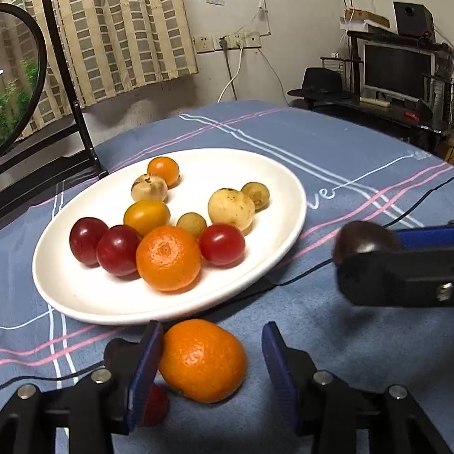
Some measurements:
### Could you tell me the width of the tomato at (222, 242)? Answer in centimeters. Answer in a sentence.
In reality, the tomato at (222, 242) is 3 cm wide.

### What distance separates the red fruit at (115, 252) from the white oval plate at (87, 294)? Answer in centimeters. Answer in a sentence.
As the crow flies, the red fruit at (115, 252) to the white oval plate at (87, 294) is 5 cm.

